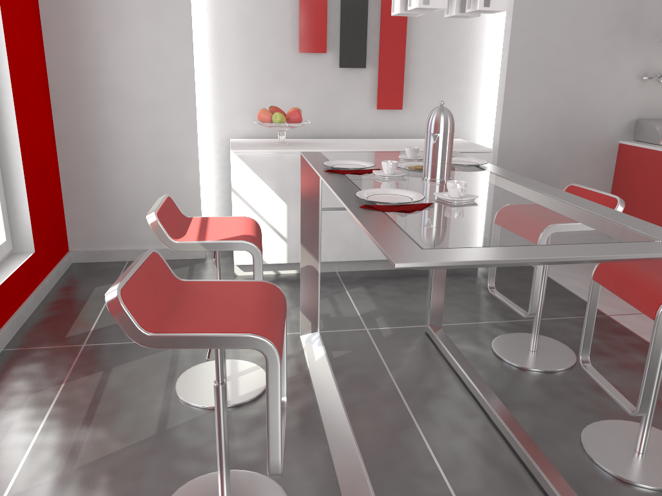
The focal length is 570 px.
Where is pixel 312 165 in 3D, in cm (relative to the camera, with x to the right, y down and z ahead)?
(-8, -35, 242)

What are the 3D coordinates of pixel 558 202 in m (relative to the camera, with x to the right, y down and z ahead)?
(0.71, -0.14, 1.80)

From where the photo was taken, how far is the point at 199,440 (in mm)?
2229

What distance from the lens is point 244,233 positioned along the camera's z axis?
7.68ft

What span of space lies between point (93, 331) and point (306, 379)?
1265 millimetres

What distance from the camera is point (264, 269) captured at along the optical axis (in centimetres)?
402

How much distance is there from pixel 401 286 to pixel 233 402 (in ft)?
5.59

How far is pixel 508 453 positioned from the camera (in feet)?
7.17

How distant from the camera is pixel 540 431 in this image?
91.4 inches

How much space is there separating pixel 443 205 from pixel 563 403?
1.32 metres

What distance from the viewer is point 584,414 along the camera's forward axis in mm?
2449

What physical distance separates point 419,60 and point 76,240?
2887 mm

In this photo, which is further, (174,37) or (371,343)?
(174,37)

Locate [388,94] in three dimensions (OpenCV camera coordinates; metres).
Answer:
(0.44, -1.17, 4.37)

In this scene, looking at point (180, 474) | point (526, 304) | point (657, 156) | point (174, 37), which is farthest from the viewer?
point (657, 156)

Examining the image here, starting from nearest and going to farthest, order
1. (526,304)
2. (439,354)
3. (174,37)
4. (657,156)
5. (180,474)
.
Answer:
1. (180,474)
2. (439,354)
3. (526,304)
4. (174,37)
5. (657,156)

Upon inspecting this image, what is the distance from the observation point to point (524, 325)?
3.30 m

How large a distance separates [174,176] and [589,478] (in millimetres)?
3222

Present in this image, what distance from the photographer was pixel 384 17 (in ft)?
13.8

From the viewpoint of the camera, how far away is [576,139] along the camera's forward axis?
458 centimetres

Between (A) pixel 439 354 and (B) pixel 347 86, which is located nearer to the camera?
(A) pixel 439 354

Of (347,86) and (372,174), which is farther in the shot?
(347,86)

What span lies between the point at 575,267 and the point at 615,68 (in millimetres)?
1596
